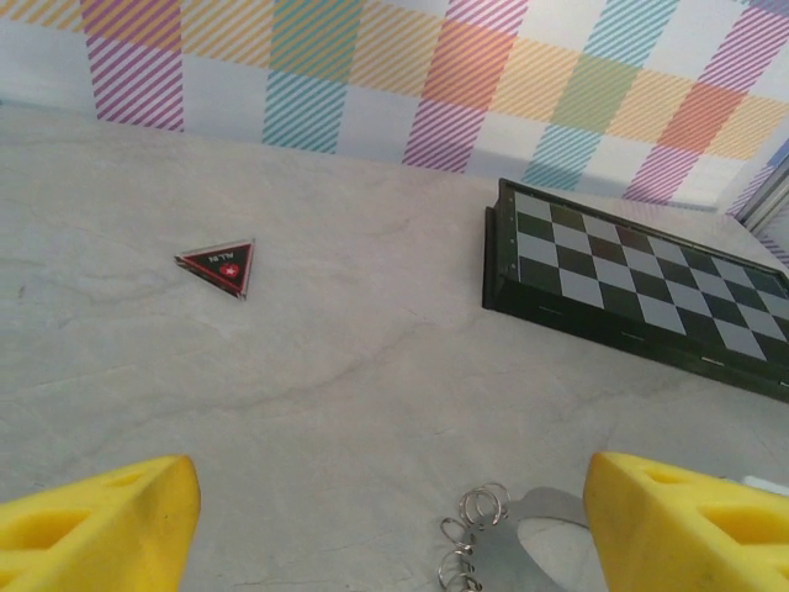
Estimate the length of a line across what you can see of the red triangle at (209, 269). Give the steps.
Actual size: about 4.9 cm
Edge pixels: (186, 269), (249, 269)
Apparent size = 249 - 186 = 63 px
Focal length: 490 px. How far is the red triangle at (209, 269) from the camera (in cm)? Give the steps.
Distance = focal length * actual size / apparent size = 490 * 4.9 / 63 = 38.1 cm
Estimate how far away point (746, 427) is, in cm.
42.3
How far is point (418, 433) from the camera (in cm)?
33.6
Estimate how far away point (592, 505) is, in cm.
9.4
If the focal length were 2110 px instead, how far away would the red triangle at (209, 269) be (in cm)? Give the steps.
Distance = focal length * actual size / apparent size = 2110 * 4.9 / 63 = 164.1 cm
